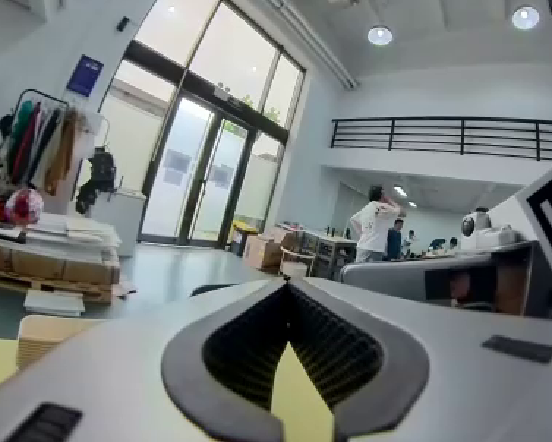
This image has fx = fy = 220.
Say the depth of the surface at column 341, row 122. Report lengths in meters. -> 5.2
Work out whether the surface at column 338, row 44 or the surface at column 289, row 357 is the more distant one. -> surface at column 338, row 44
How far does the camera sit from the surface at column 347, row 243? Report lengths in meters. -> 3.9
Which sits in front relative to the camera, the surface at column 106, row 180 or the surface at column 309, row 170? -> surface at column 106, row 180
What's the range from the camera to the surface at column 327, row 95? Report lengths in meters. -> 5.0
